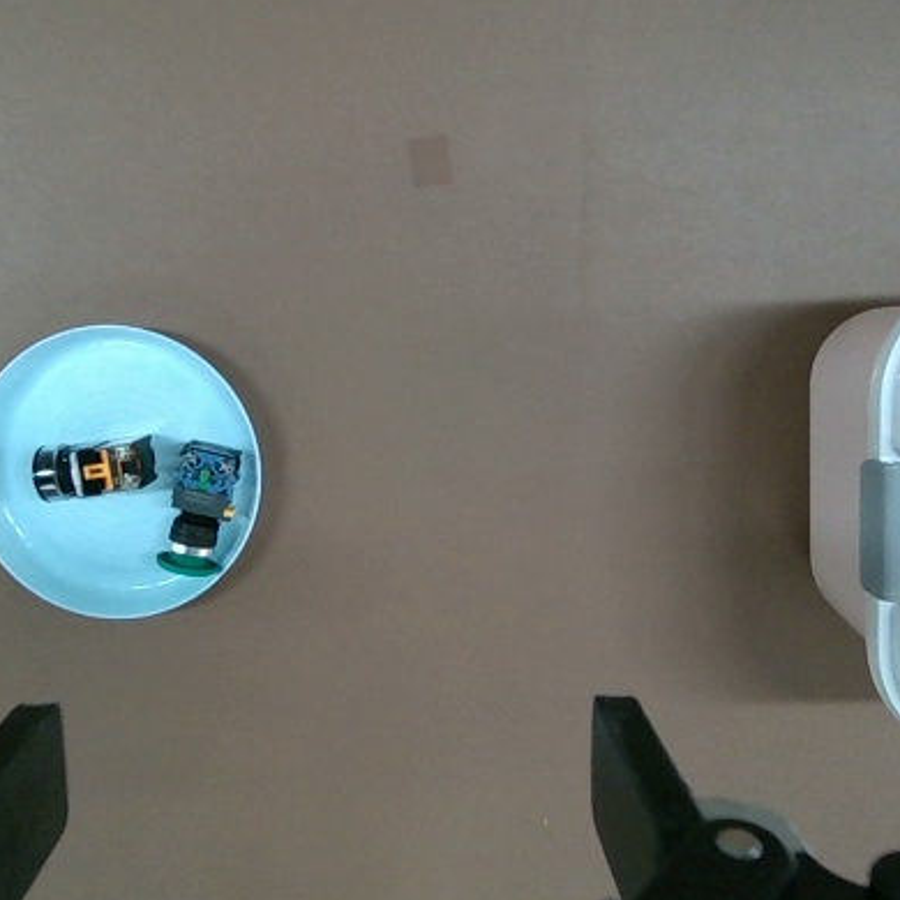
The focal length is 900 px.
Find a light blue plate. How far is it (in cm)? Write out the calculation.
Location: (93, 381)
Edge pixels: (113, 326), (113, 617)
Span in pixels = 617 − 326 = 291 px
Physical span ≈ 18.3 cm
Distance = focal length × physical span ÷ span in pixels = 900 × 18.3 ÷ 291 = 56.6 cm
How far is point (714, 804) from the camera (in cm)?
56.1
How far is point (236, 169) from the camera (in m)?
0.55
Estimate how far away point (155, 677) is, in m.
0.58
